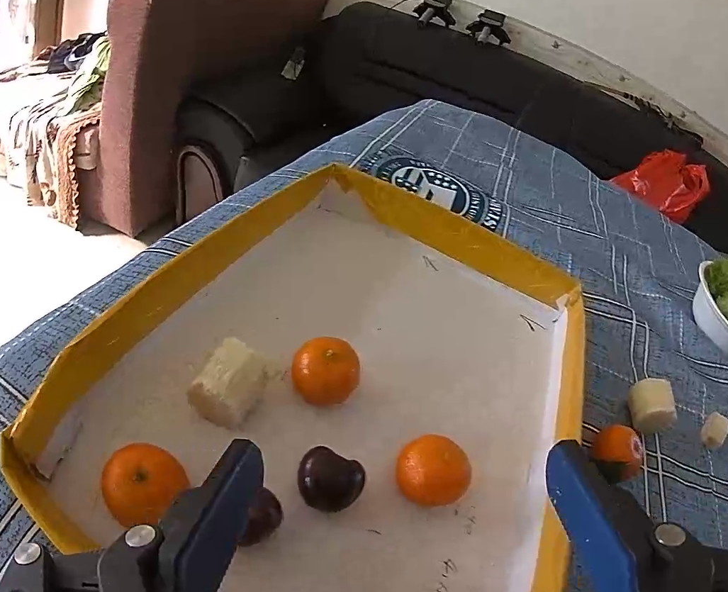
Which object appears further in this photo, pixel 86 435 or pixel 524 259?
pixel 524 259

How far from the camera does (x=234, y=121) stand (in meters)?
1.17

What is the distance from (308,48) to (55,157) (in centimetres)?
103.0

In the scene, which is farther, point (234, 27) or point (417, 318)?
point (234, 27)

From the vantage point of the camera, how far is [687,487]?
233 millimetres

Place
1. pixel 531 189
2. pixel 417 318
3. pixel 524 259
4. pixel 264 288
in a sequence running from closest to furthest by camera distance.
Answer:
pixel 264 288 < pixel 417 318 < pixel 524 259 < pixel 531 189

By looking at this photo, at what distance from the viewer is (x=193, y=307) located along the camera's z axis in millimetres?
242

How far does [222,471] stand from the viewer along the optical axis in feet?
0.30

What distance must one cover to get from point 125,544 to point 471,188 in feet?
1.50

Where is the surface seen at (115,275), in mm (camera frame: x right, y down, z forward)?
(-162, -16, 250)

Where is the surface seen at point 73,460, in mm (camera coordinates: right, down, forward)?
(-136, 71, 157)

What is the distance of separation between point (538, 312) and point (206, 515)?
31.1 cm

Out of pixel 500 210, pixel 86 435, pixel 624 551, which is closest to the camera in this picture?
pixel 624 551

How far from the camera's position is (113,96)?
41.70 inches

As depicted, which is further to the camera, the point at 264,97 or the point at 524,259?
the point at 264,97

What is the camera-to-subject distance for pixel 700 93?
1.23 meters

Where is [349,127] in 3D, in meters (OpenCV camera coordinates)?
(-0.063, -0.617, 1.515)

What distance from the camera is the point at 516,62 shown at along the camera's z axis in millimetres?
1364

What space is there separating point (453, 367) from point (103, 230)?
1.55 m

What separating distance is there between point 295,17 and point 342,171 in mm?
1475

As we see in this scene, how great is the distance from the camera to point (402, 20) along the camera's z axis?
1406 mm

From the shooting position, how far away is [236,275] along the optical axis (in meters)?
0.27

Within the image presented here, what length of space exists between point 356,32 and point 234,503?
1688 millimetres
